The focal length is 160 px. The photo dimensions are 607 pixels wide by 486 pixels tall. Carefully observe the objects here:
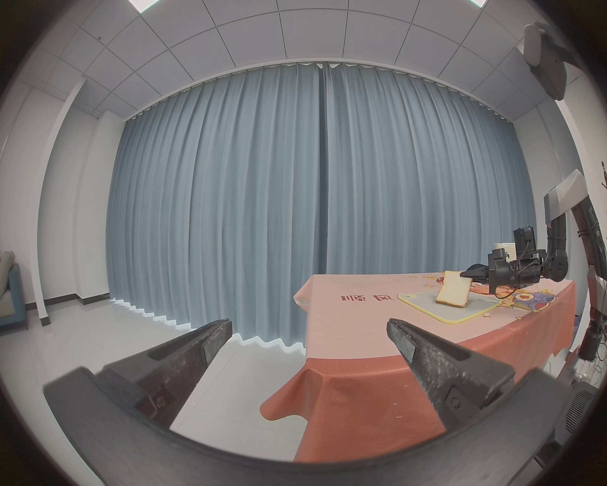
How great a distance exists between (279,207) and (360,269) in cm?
78.7

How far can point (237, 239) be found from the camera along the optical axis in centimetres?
128.3

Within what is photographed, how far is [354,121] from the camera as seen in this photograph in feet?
3.915

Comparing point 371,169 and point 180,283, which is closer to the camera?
point 371,169

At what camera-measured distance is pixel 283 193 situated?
1.248m

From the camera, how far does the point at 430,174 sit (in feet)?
3.765

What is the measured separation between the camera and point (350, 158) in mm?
1196

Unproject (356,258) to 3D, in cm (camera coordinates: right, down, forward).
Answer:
(39.5, 11.7, 119.2)

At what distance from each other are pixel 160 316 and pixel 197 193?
1.401 m

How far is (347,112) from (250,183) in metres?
1.058

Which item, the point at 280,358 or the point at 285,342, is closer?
the point at 280,358

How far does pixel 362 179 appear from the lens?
3.999 feet

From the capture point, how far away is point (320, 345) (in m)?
0.219

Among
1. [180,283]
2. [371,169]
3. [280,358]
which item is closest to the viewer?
[280,358]

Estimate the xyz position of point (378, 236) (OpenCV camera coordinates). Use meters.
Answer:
(0.577, -0.050, 1.189)

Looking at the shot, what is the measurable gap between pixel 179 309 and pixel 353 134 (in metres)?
2.266

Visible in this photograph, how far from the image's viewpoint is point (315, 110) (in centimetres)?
121.2

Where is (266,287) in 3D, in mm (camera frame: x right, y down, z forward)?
(-288, 348, 1249)

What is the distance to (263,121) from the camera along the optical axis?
126.5cm

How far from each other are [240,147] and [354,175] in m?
1.018

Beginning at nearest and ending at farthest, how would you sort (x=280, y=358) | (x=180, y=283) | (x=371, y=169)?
(x=280, y=358) < (x=371, y=169) < (x=180, y=283)

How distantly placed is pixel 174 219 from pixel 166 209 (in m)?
0.173
